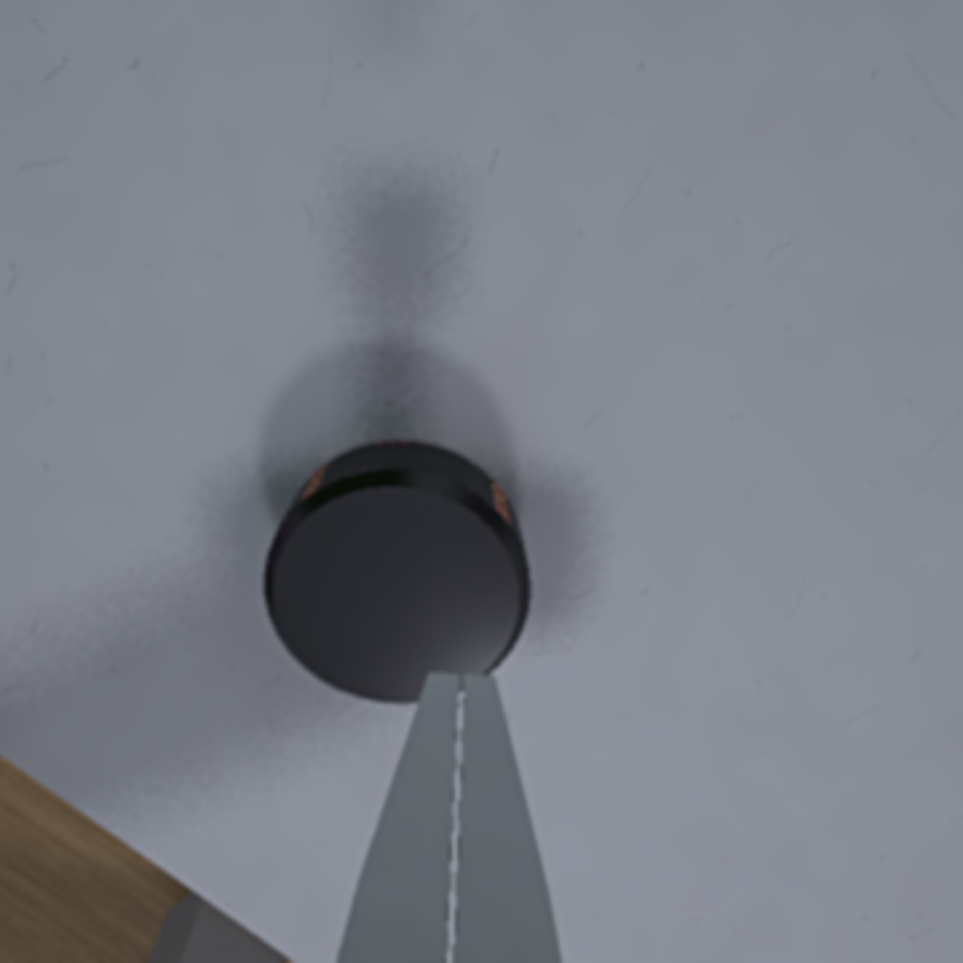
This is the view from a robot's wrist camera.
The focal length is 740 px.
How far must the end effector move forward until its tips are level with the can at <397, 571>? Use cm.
8.6 centimetres or so.

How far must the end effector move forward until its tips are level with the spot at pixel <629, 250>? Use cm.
12.4 centimetres or so.

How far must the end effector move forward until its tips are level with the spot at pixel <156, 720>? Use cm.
11.7 centimetres or so.

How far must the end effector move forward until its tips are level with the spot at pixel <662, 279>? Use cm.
12.4 centimetres or so.

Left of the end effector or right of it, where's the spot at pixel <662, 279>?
Right, as far as I can tell.

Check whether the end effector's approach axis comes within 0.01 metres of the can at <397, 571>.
No

